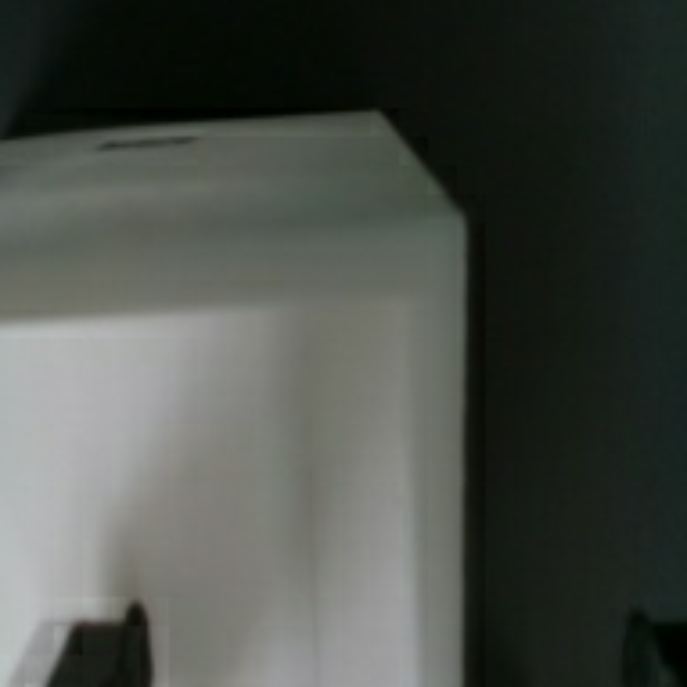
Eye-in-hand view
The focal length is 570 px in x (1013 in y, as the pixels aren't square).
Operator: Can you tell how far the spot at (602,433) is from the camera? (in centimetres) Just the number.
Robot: 18.5
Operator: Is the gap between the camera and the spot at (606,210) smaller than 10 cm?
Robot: No.
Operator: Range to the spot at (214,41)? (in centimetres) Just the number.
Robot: 16.4
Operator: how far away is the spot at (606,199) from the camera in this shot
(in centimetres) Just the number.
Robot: 17.4
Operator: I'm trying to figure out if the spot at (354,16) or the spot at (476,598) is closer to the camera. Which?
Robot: spot at (354,16)
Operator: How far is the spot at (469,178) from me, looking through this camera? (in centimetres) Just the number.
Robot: 17.1
